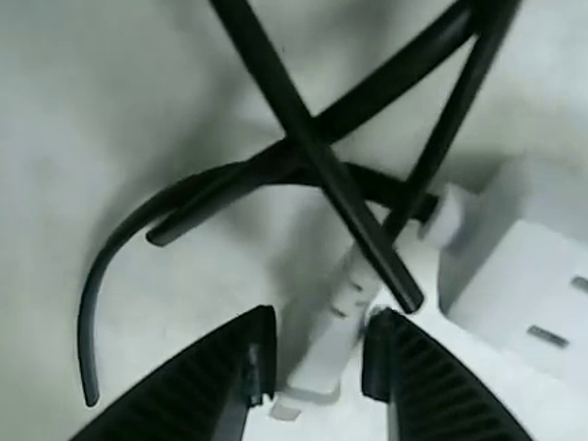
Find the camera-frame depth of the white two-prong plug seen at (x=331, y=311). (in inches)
5.0 inches

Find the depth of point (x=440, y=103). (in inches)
4.2 inches

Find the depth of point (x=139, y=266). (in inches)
5.4 inches

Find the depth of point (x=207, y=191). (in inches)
4.5 inches

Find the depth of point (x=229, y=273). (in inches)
5.3 inches

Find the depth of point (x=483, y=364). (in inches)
5.5 inches

